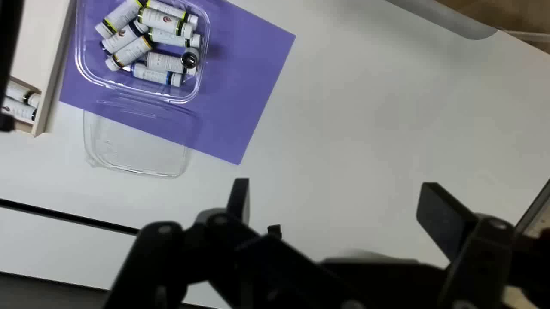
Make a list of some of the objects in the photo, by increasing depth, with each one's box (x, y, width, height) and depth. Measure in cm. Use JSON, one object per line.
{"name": "white paint tube", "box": [138, 7, 55, 32], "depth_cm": 46.5}
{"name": "wooden box", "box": [10, 0, 66, 136], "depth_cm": 48.7}
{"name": "white paint tube", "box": [100, 19, 49, 36], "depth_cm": 48.8}
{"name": "white paint tube", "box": [149, 28, 52, 20], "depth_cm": 48.9}
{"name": "white paint tube", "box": [105, 36, 48, 35], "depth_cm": 49.4}
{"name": "white paint tube", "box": [146, 52, 50, 24], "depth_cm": 49.7}
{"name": "white paint tube", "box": [6, 81, 35, 27], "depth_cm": 49.7}
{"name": "white paint tube", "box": [131, 62, 52, 25], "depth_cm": 50.6}
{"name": "white paint tube", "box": [1, 97, 36, 27], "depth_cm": 50.9}
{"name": "clear plastic container", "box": [75, 0, 136, 104], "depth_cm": 51.1}
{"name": "purple paper sheet", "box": [60, 0, 235, 164], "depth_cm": 54.1}
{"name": "clear plastic container", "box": [83, 111, 106, 67], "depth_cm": 56.9}

